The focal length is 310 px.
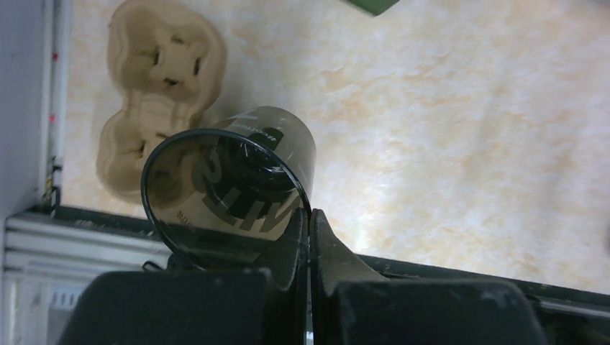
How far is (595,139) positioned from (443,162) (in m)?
0.249

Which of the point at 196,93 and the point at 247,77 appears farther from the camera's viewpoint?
the point at 247,77

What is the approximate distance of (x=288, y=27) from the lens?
0.392 metres

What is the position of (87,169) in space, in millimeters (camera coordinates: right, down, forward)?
(-294, -4, 407)

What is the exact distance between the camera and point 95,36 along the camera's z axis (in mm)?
370

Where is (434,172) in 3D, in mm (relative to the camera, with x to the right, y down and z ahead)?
(185, -1, 464)

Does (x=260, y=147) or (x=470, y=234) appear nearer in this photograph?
(x=260, y=147)

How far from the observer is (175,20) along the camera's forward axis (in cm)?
30.4

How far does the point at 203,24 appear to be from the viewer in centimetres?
30.5

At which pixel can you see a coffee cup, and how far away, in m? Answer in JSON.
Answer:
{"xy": [237, 180], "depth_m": 0.214}

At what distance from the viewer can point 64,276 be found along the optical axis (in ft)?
1.432

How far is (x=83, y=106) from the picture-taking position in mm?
388

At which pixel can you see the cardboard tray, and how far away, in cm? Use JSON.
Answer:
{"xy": [161, 43], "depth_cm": 33.9}

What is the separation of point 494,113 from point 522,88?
53mm

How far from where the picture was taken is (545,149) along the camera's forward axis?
474 mm

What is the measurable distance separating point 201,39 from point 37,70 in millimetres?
255

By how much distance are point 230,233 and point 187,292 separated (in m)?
0.157

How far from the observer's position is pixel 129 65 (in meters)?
0.316

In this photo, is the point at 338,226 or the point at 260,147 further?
the point at 338,226
